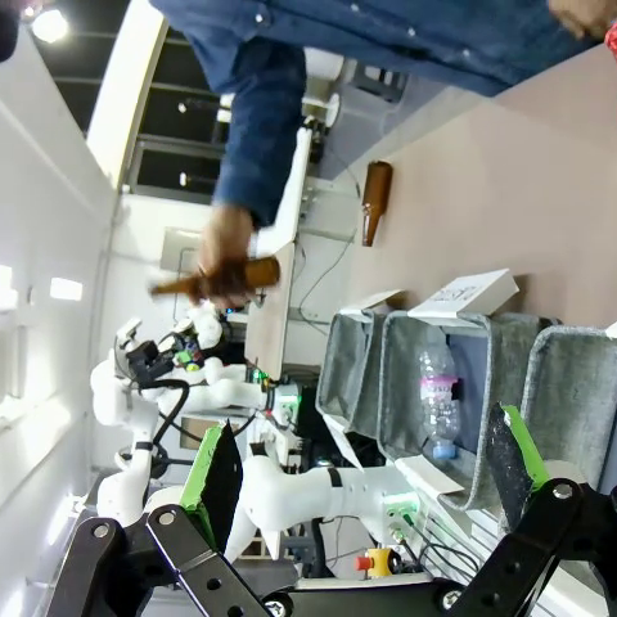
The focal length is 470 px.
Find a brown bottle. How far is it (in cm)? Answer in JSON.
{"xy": [378, 172], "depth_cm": 100.9}
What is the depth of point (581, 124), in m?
0.474
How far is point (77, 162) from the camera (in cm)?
360.0
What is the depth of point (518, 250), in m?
0.582
